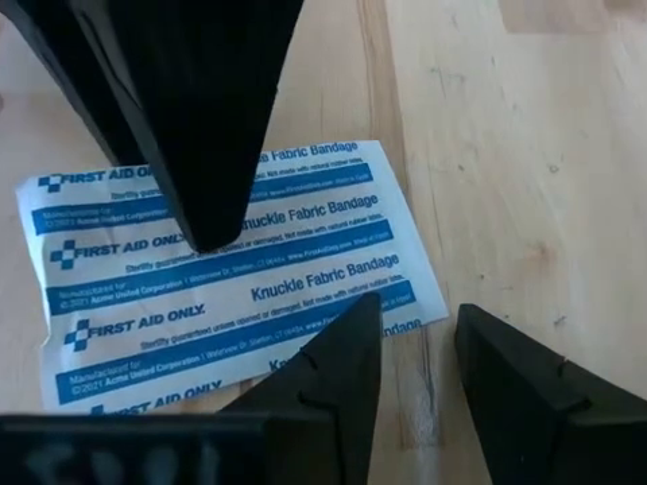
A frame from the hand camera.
I need to line up with the flat paper bandage packet at (224, 263). How far sideways? Roughly is fine. Answer in a sentence. Answer: The TCP must translate sideways to align with the flat paper bandage packet at (224, 263), by 5 centimetres left.
Looking through the wrist camera, do I go up or down to face the flat paper bandage packet at (224, 263) head-on? Answer in a sentence. Answer: From the wrist cam's viewpoint, getting the tool on the flat paper bandage packet at (224, 263) means going up.
